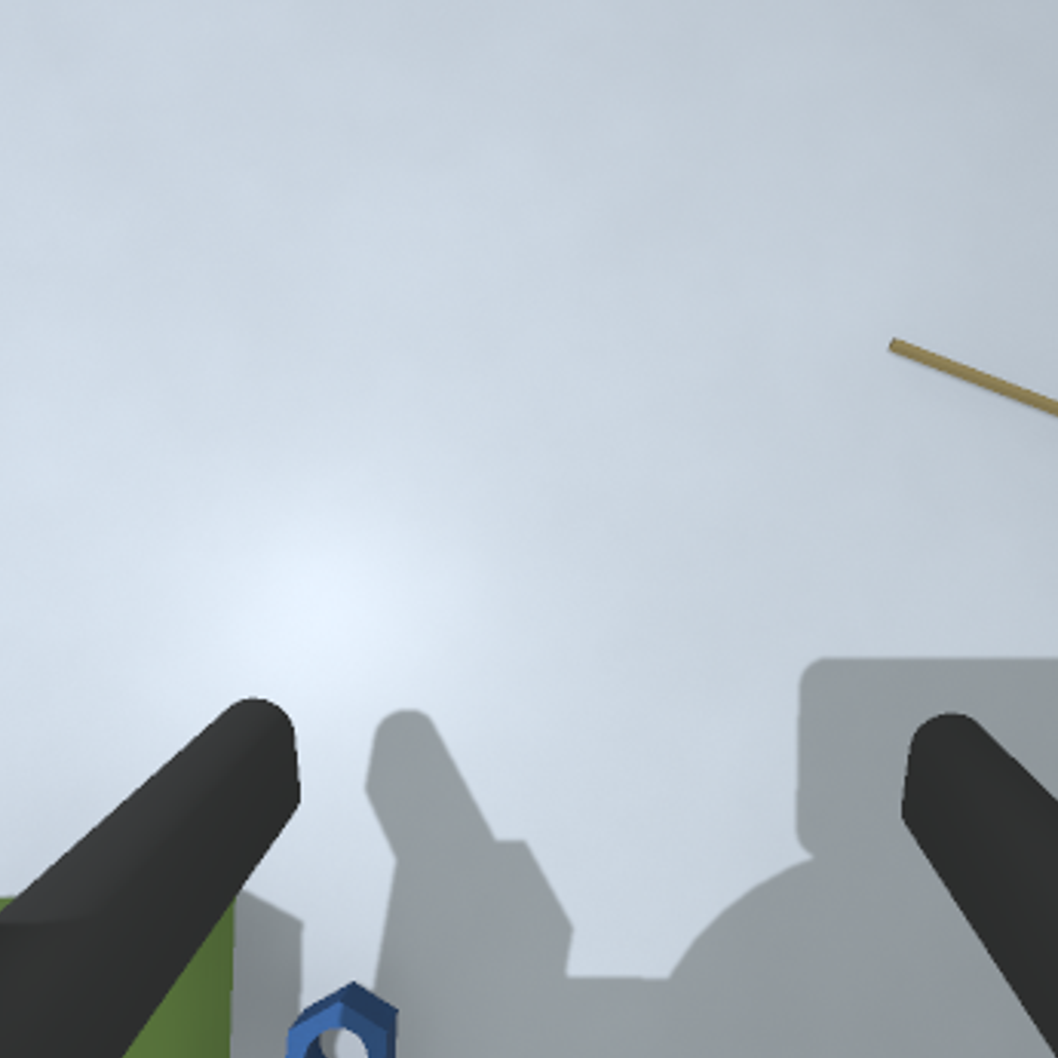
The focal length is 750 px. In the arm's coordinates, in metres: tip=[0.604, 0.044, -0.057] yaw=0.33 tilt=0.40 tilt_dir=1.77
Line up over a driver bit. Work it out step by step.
Driver bit: pixel (1035, 400)
Spot straight below the gripper: (591, 741)
Offset right in the image ≈ 0.103 m
Offset up in the image ≈ 0.081 m
Image right, in the arm's axes = (cos(yaw), sin(yaw)) = (cos(0.33), sin(0.33)) = (0.946, 0.324)
Image up, in the arm's axes = (-sin(yaw), cos(yaw)) = (-0.324, 0.946)
Move = offset right · image right + offset up · image up = 0.103 · (0.946, 0.324) + 0.081 · (-0.324, 0.946) = (0.071, 0.110) m
New position = tip + move = (0.604, 0.044) + (0.071, 0.110) = (0.675, 0.154) m
Distance to move = √(0.071² + 0.110²) = 0.131 m
Lined up already (within 0.02 m)? 0.131 ≥ 0.02, so no
